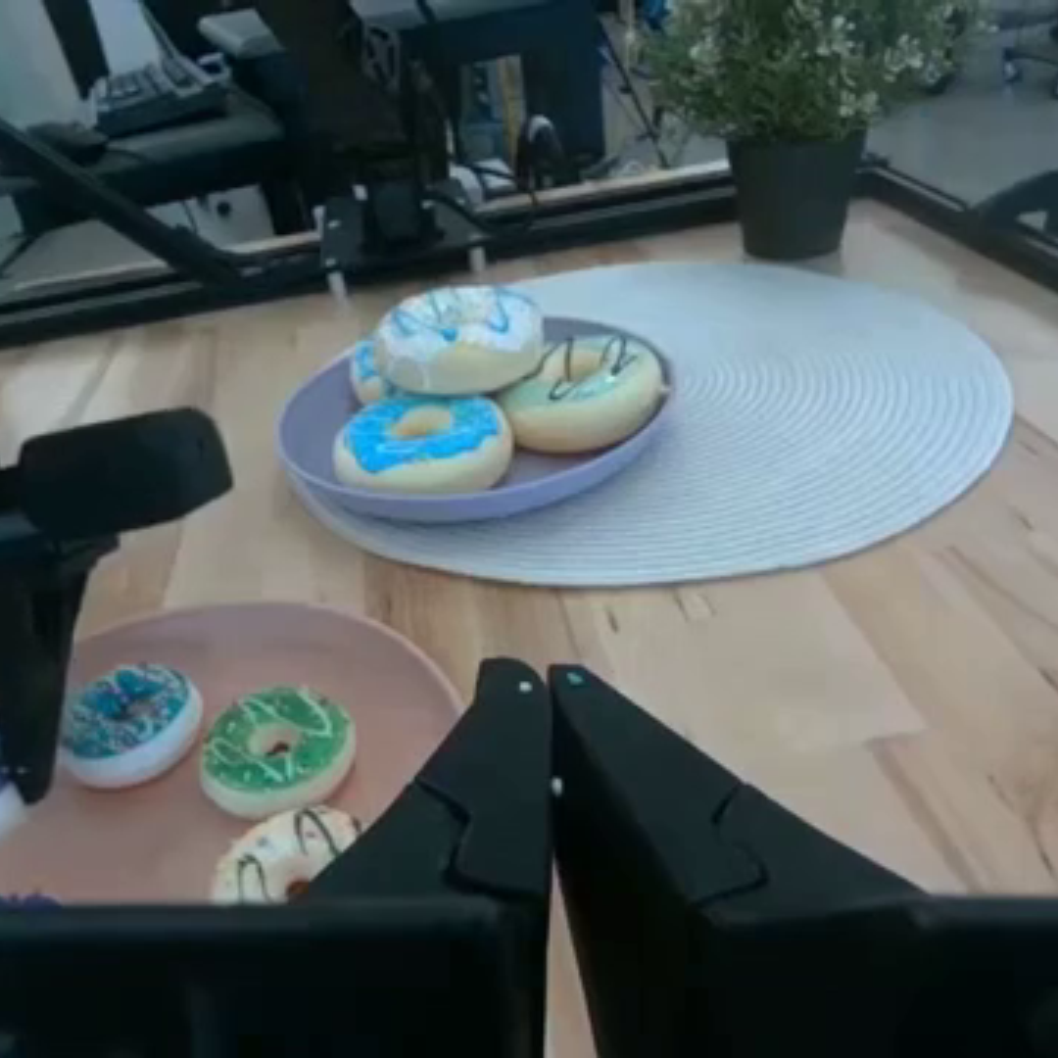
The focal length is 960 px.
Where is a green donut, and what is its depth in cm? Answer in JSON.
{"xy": [283, 736], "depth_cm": 30.0}
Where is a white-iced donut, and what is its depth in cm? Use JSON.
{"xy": [459, 336], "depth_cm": 43.7}
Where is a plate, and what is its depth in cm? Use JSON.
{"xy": [545, 480], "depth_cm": 40.2}
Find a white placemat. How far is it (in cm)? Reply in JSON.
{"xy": [839, 424], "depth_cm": 44.8}
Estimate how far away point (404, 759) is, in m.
0.299
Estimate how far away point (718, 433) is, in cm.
45.8
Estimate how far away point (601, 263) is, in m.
0.692
